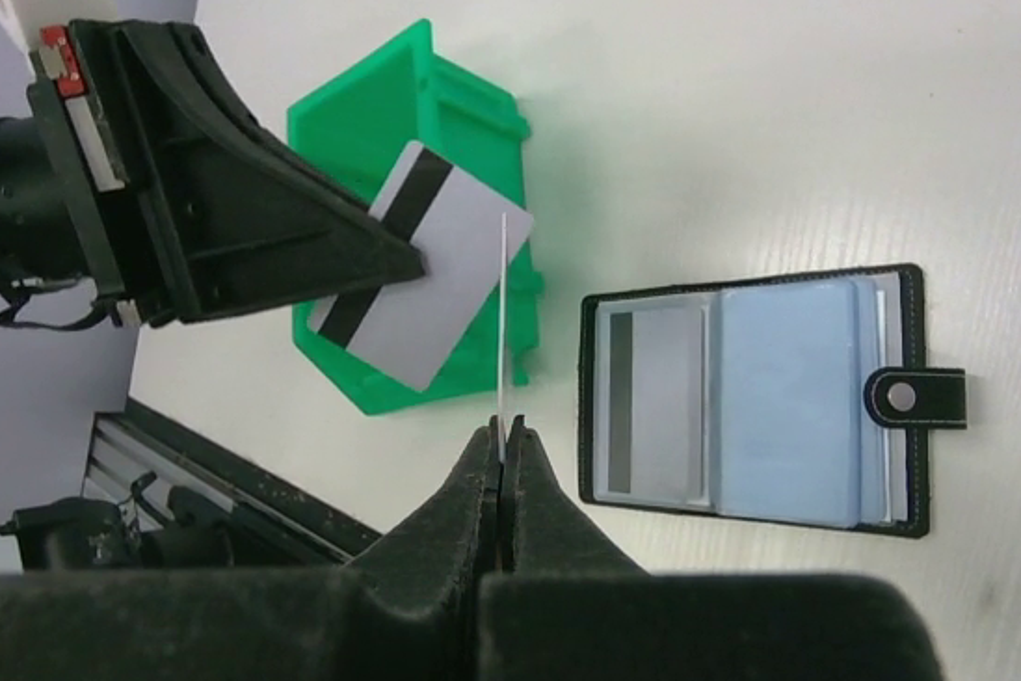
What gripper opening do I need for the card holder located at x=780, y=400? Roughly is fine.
About 99 millimeters.
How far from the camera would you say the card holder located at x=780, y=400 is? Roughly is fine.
About 295 millimeters.
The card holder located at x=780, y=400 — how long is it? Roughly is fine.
About 169 millimeters.
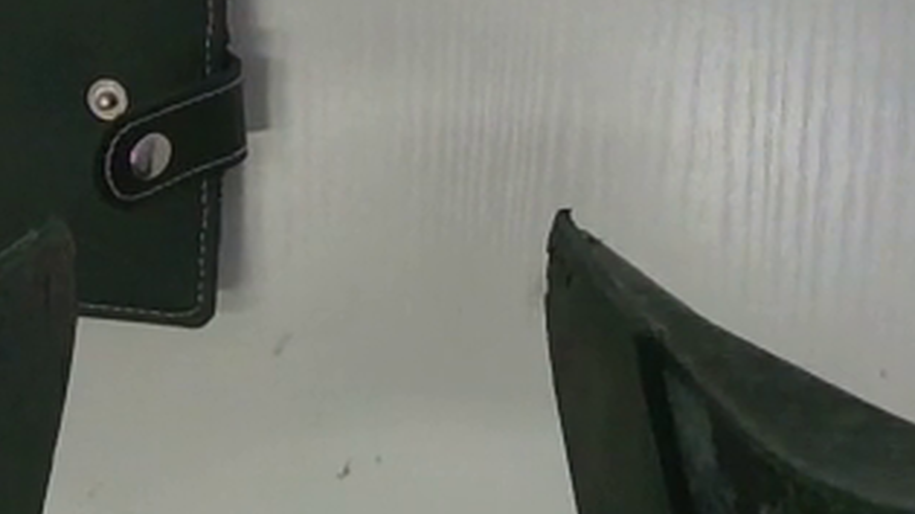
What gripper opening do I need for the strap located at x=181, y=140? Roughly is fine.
About 17 millimeters.
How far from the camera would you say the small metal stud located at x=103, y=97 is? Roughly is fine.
About 250 millimeters.
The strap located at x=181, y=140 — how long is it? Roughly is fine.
About 34 millimeters.
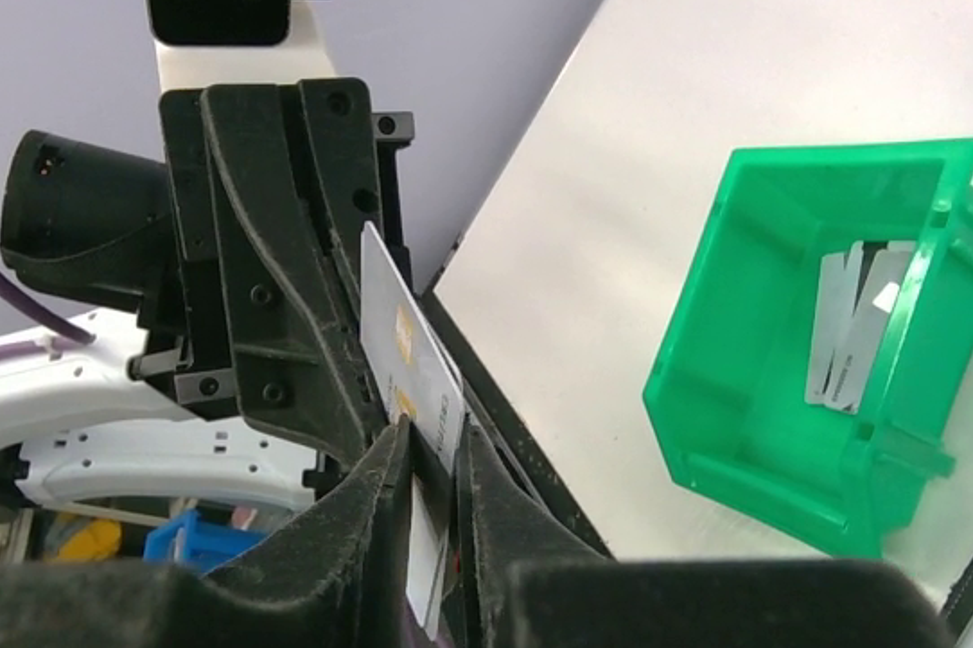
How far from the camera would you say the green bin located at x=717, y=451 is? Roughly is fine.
About 397 millimeters.
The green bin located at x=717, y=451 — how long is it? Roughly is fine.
About 184 millimeters.
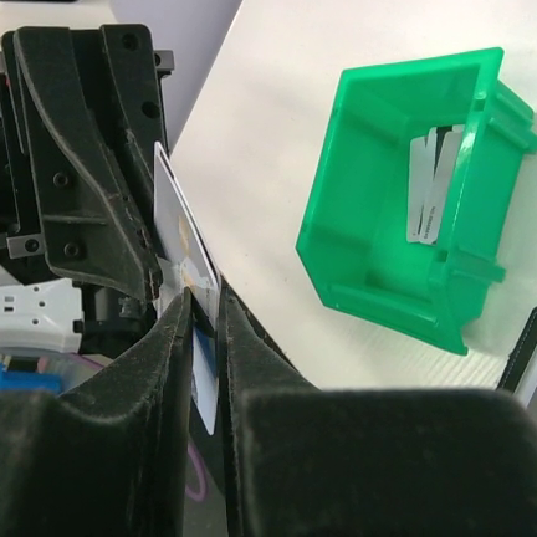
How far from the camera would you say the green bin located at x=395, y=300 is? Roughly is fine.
About 340 millimeters.
